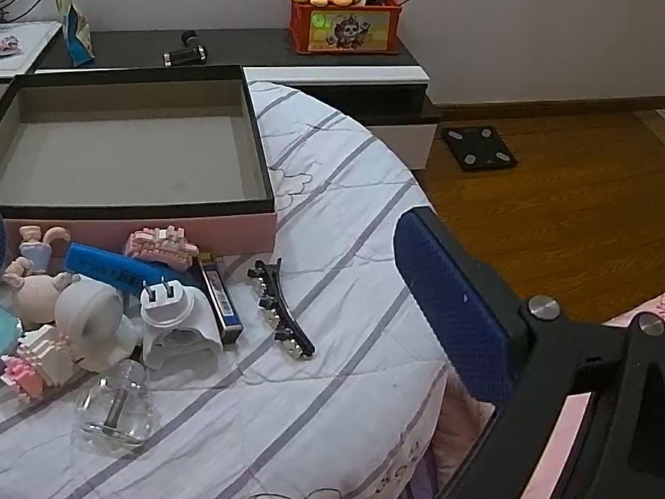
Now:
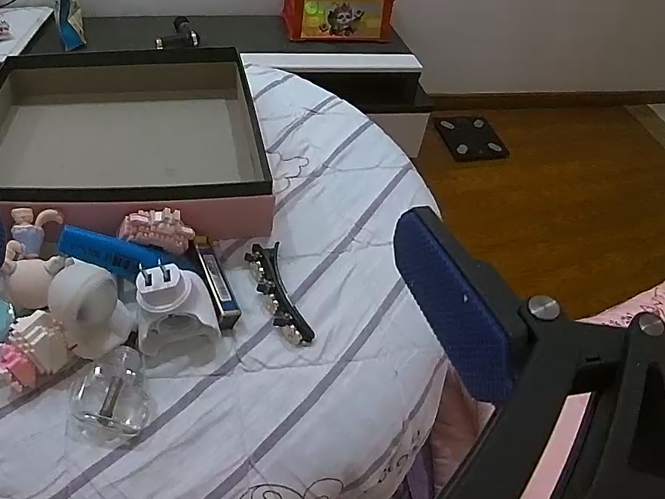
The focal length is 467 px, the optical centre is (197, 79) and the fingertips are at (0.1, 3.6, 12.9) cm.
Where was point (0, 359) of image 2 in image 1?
[8, 372]
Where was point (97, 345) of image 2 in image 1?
[103, 358]
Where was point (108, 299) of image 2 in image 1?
[113, 314]
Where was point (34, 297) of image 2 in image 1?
[41, 311]
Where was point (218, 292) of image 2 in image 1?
[220, 307]
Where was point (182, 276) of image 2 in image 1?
[185, 292]
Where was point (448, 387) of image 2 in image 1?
[449, 397]
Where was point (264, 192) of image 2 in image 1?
[266, 209]
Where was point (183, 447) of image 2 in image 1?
[185, 457]
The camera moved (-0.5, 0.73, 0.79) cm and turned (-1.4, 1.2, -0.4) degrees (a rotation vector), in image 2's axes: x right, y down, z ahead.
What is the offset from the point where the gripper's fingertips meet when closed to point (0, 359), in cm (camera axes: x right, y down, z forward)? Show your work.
Same point in image 1: (8, 372)
Lens distortion: too large to triangulate
Depth by eye ≈ 24.0 cm
Right of the camera ≈ -12.6 cm
Down from the camera ≈ 18.0 cm
Offset = (right, down, depth) - fingertips = (-12.6, 18.0, 24.0) - (0.1, 3.6, 12.9) = (-12.7, 14.4, 11.1) cm
Between the fingers? no
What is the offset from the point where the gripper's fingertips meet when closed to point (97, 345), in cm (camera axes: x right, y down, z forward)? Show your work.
Same point in image 1: (103, 358)
Lens distortion: too large to triangulate
Depth by eye ≈ 26.0 cm
Right of the camera ≈ -6.4 cm
Down from the camera ≈ 17.1 cm
Offset = (right, down, depth) - fingertips = (-6.4, 17.1, 26.0) - (0.1, 3.6, 12.9) = (-6.5, 13.5, 13.1) cm
Between the fingers? no
